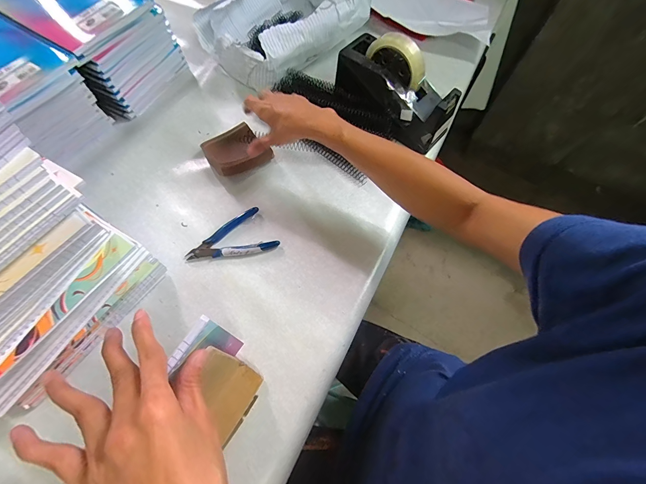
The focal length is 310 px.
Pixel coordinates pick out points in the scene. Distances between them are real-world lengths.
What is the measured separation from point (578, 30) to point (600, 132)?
437 millimetres

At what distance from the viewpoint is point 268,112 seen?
41.5 cm

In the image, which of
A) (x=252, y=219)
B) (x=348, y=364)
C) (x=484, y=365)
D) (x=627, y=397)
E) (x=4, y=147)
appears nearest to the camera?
(x=627, y=397)

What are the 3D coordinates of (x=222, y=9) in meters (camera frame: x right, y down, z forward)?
(-0.181, -0.419, 0.559)

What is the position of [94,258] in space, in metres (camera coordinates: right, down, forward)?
(-0.231, 0.017, 0.312)

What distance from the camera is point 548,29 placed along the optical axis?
91.0 cm

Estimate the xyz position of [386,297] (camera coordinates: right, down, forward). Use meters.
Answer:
(0.267, 0.232, 1.306)

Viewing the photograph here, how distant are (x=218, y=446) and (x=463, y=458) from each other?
186 millimetres

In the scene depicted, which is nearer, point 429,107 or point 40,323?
point 40,323

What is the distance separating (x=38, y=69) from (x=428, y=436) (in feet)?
2.12

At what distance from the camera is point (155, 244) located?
43.8 centimetres

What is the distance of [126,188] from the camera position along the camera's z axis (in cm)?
47.4

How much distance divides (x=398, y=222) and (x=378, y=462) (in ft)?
1.05

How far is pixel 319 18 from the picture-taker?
0.53 m

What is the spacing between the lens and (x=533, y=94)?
43.52 inches

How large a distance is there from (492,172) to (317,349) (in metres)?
1.44

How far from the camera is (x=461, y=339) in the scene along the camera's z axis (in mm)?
1275

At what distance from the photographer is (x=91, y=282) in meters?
0.30

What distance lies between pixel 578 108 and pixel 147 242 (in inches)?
54.82

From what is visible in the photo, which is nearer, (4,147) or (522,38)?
(4,147)

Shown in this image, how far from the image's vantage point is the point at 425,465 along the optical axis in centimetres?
27.9

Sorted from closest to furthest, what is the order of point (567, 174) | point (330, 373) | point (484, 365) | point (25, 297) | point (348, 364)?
point (25, 297)
point (484, 365)
point (330, 373)
point (348, 364)
point (567, 174)

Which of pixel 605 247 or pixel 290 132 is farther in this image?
pixel 290 132
